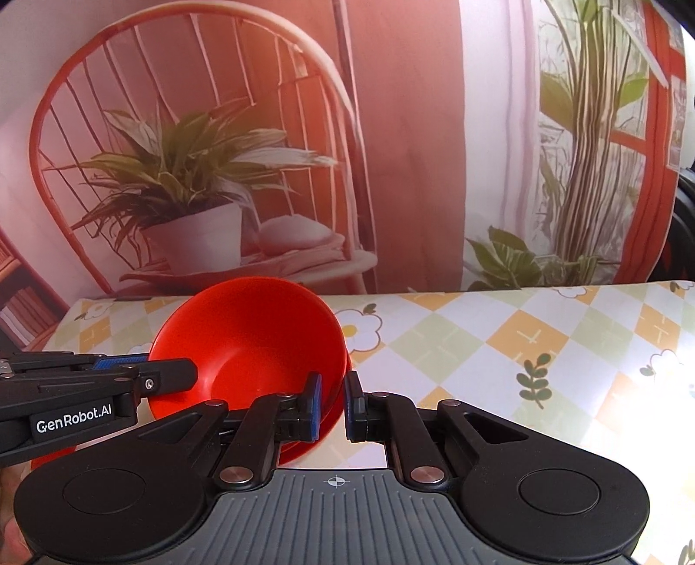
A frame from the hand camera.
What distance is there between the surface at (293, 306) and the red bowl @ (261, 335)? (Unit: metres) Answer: around 0.032 m
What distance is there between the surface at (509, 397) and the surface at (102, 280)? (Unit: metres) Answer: around 0.556 m
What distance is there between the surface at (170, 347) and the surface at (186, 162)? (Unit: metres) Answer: around 0.234 m
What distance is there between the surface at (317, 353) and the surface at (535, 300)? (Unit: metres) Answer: around 0.221 m
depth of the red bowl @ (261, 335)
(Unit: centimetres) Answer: around 19.8 cm
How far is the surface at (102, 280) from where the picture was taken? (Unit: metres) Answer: around 0.427 m
